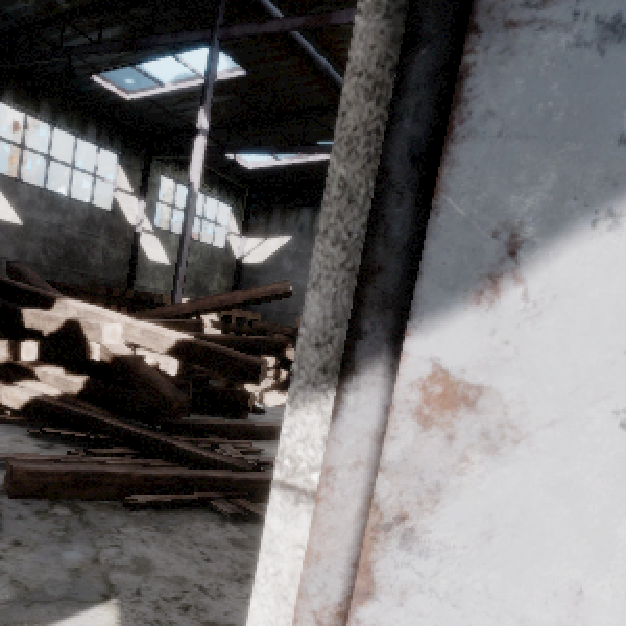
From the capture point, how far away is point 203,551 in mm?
4114

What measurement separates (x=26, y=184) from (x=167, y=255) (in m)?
7.84

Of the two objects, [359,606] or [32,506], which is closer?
[359,606]

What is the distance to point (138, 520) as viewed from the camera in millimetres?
4476

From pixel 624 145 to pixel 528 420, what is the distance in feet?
1.22

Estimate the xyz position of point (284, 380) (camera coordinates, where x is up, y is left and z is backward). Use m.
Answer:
(-1.65, 0.72, -15.74)

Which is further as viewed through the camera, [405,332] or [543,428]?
[405,332]

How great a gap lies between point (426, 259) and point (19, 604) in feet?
8.98

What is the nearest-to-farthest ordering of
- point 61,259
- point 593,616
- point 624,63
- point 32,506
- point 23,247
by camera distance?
point 593,616 < point 624,63 < point 32,506 < point 23,247 < point 61,259

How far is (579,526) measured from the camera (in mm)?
964

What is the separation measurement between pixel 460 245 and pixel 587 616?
545mm

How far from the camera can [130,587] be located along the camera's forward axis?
3.31 m

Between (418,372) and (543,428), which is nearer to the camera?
(543,428)

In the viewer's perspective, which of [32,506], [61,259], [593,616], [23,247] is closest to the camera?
[593,616]

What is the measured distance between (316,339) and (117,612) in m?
2.45

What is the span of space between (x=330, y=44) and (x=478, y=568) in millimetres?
18514

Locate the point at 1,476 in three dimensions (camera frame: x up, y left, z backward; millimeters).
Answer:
(-1297, 2476, -4840)

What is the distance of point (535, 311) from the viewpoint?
102 cm

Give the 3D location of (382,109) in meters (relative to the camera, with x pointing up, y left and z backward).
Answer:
(0.32, -0.10, -1.22)

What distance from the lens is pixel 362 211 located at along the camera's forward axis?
1212mm

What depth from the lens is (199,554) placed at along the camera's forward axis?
4.06 m

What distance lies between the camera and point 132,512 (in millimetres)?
4639

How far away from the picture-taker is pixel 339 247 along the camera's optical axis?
1220mm
